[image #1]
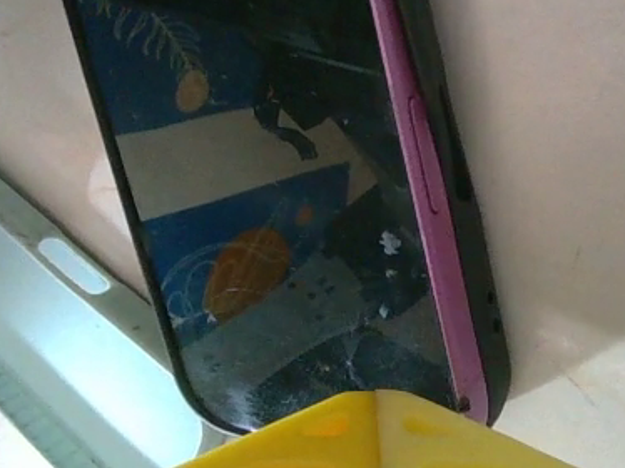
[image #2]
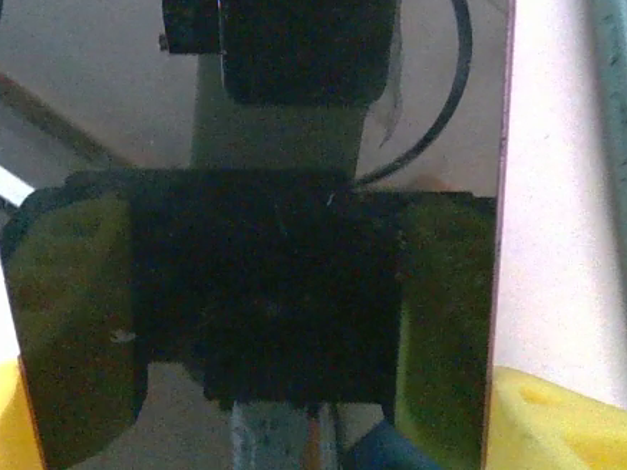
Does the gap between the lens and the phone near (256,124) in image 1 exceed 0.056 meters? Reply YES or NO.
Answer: YES.
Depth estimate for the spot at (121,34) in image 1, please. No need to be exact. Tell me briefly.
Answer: Roughly 0.11 meters from the viewpoint.
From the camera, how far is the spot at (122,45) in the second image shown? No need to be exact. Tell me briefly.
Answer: Roughly 0.07 meters.
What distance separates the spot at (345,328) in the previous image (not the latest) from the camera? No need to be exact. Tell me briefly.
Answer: Its depth is about 0.11 meters.
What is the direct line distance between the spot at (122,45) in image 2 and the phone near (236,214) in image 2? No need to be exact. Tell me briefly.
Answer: Best guess: 0.03 meters.
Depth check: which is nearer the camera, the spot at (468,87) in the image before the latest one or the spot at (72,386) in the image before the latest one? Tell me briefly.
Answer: The spot at (468,87) in the image before the latest one is the nearer one.
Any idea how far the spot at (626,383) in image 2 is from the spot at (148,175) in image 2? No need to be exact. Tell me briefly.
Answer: Estimated: 0.10 meters.
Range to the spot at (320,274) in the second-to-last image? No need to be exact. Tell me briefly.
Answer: I'd estimate 0.11 meters.
